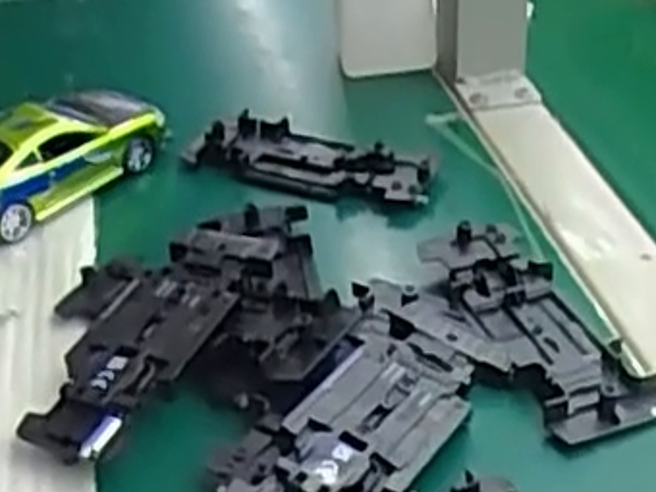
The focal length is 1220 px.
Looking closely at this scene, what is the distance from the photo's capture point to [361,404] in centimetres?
42.3

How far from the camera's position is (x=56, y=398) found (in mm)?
445

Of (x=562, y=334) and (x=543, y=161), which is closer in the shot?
(x=562, y=334)

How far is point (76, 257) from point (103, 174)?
0.063m

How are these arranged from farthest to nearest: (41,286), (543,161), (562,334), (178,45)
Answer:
(178,45)
(543,161)
(41,286)
(562,334)

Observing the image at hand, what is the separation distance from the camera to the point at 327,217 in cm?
56.4

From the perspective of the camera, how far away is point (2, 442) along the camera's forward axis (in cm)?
43.7

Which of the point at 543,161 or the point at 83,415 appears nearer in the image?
the point at 83,415

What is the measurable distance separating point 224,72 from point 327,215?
0.319m

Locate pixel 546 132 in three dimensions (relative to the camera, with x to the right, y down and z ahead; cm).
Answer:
(11.1, -5.8, 61.2)

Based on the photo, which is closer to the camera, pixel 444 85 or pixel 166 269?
pixel 166 269

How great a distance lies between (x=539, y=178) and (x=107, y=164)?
0.683ft

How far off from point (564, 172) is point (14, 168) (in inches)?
10.09

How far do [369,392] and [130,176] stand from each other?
8.46 inches

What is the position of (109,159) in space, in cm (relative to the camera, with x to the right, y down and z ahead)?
(-10.4, -4.1, 58.1)

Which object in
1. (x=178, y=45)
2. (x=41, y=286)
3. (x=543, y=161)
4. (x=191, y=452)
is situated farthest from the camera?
(x=178, y=45)

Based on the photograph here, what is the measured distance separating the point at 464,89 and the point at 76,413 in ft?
0.989

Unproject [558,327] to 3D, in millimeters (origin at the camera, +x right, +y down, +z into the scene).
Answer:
(90, 32, 473)

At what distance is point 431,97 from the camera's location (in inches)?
25.96

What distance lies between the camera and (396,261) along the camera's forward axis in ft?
1.707

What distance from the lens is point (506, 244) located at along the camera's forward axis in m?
0.506

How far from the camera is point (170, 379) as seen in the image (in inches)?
17.45

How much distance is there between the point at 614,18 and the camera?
847mm
